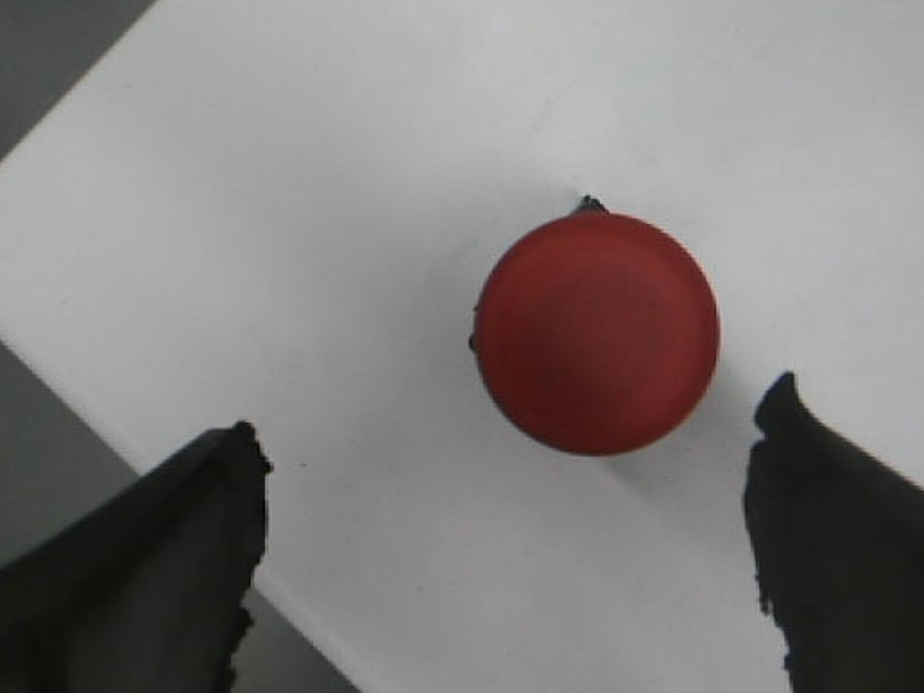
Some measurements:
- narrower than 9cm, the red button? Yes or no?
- Yes
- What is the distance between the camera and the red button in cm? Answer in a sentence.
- I'd estimate 13.4cm.
